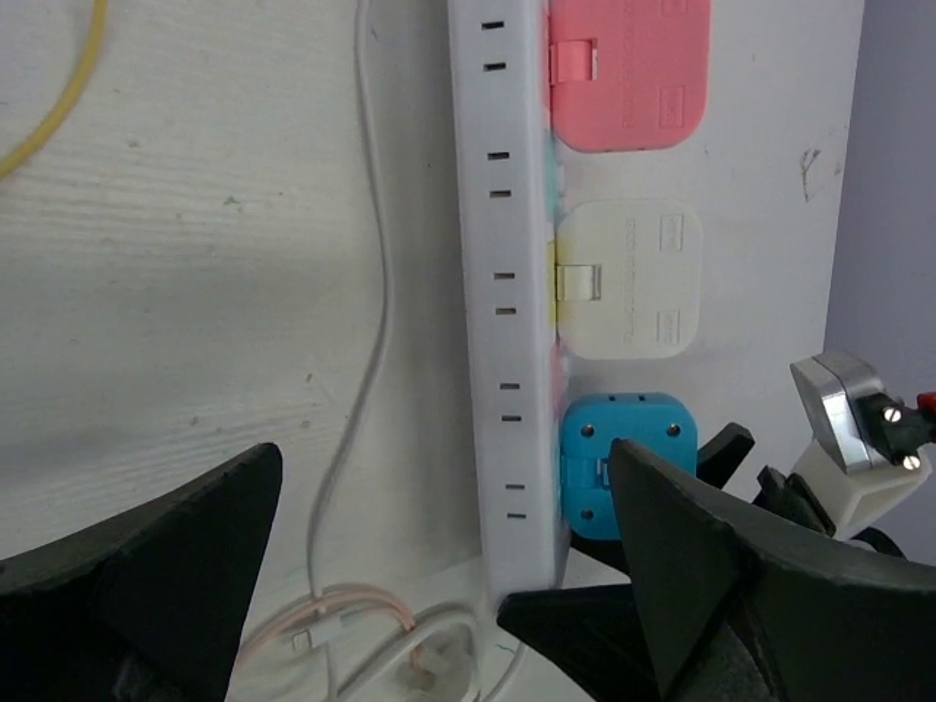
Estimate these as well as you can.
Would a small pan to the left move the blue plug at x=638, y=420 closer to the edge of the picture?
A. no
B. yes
B. yes
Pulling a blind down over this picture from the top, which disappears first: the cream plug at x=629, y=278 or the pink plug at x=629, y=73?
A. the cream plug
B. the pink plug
B. the pink plug
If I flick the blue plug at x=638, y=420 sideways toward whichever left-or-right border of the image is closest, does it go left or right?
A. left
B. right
B. right
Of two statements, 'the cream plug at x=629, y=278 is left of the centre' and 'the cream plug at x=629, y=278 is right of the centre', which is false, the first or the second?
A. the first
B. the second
A. the first
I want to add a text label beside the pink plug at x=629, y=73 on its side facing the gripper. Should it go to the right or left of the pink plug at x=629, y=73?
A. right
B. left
B. left
